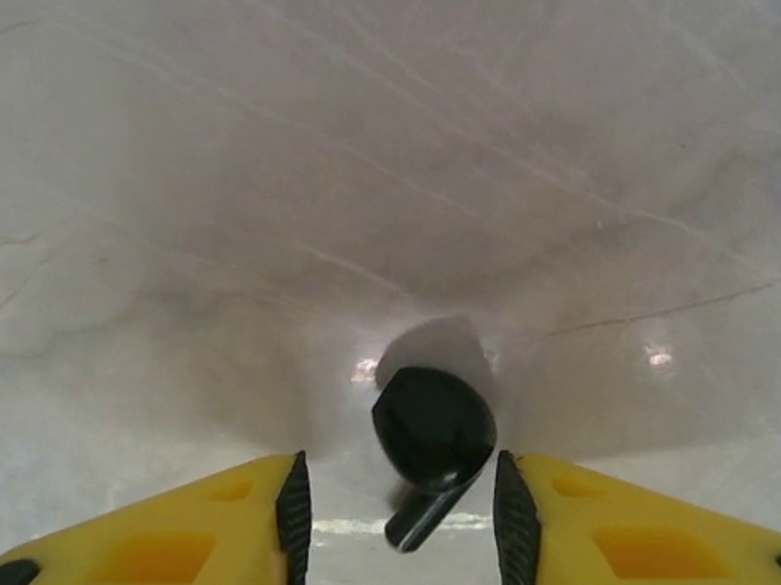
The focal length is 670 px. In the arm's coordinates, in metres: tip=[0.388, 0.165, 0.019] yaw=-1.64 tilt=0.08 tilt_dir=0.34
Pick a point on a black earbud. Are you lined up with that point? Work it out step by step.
Black earbud: at (432, 429)
Going straight down, the gripper lands at: (400, 488)
Gap right in the image ~ 0.004 m
Gap up in the image ~ 0.010 m
Image right, in the arm's axes = (cos(yaw), sin(yaw)) = (cos(-1.64), sin(-1.64)) = (-0.069, -0.998)
Image up, in the arm's axes = (-sin(yaw), cos(yaw)) = (0.998, -0.069)
Move = gap right * image right + gap up * image up = 0.004 * (-0.069, -0.998) + 0.010 * (0.998, -0.069) = (0.010, -0.005) m
Target = tip + move = (0.388, 0.165) + (0.010, -0.005) = (0.398, 0.160) m
Length of the move = sqrt(0.010**2 + (-0.005)**2) = 0.011 m
Lined up (within 0.02 m)? 0.011 < 0.02, so yes
